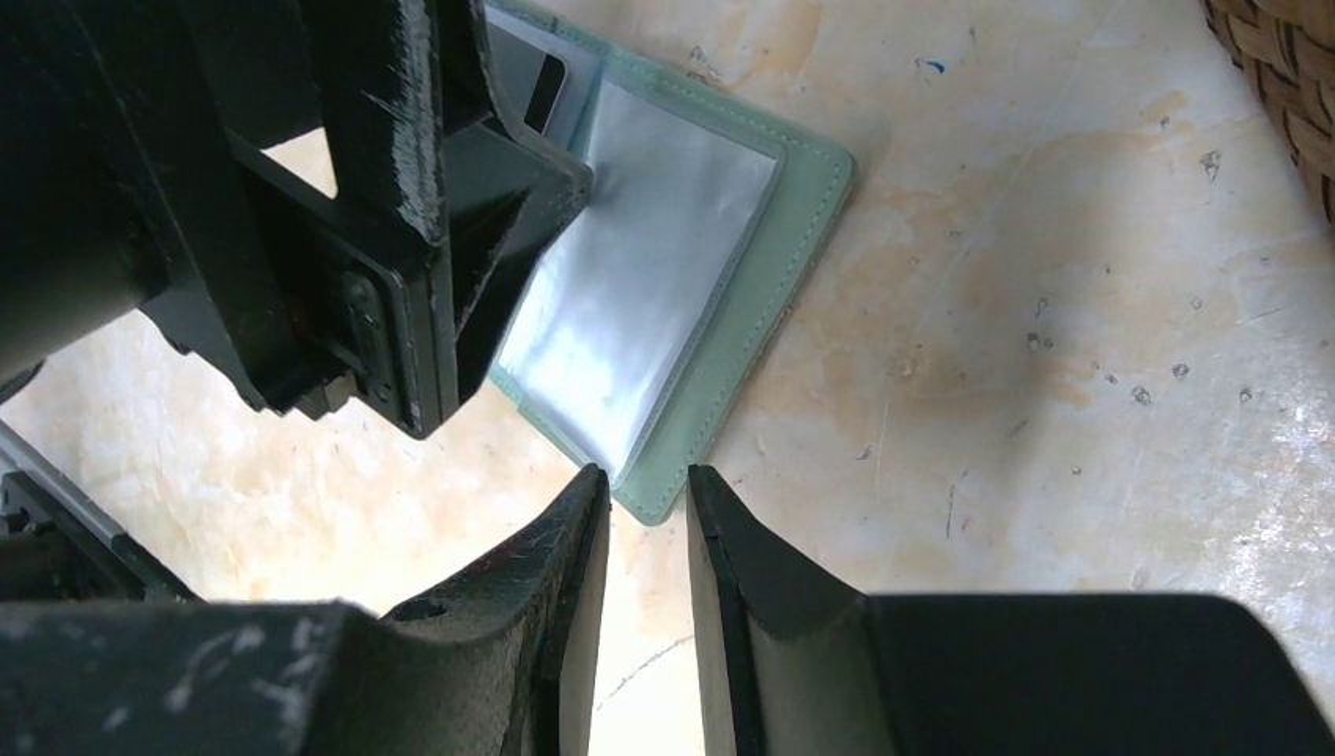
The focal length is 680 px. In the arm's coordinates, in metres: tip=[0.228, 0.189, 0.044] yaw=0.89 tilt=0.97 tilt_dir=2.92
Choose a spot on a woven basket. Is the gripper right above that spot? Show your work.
Woven basket: pixel (1277, 32)
Going straight down, the gripper lands at: (721, 457)
Offset right in the image: about 0.102 m
Offset up in the image: about 0.072 m
Image right, in the arm's axes = (cos(yaw), sin(yaw)) = (cos(0.89), sin(0.89)) = (0.629, 0.777)
Image up, in the arm's axes = (-sin(yaw), cos(yaw)) = (-0.777, 0.629)
Move = offset right * image right + offset up * image up = 0.102 * (0.629, 0.777) + 0.072 * (-0.777, 0.629) = (0.008, 0.125) m
New position = tip + move = (0.228, 0.189) + (0.008, 0.125) = (0.236, 0.314) m
Length of the move = sqrt(0.008^2 + 0.125^2) = 0.125 m
Lined up (within 0.02 m)? 0.125 >= 0.02, so no
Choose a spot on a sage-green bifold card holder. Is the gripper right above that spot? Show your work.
Sage-green bifold card holder: pixel (665, 282)
Going straight down, the gripper lands at: (721, 457)
Offset right in the image: about -0.016 m
Offset up in the image: about 0.046 m
Image right, in the arm's axes = (cos(yaw), sin(yaw)) = (cos(0.89), sin(0.89)) = (0.629, 0.777)
Image up, in the arm's axes = (-sin(yaw), cos(yaw)) = (-0.777, 0.629)
Move = offset right * image right + offset up * image up = -0.016 * (0.629, 0.777) + 0.046 * (-0.777, 0.629) = (-0.046, 0.017) m
New position = tip + move = (0.228, 0.189) + (-0.046, 0.017) = (0.182, 0.206) m
Length of the move = sqrt((-0.046)^2 + 0.017^2) = 0.049 m
Lined up (within 0.02 m)? 0.049 >= 0.02, so no
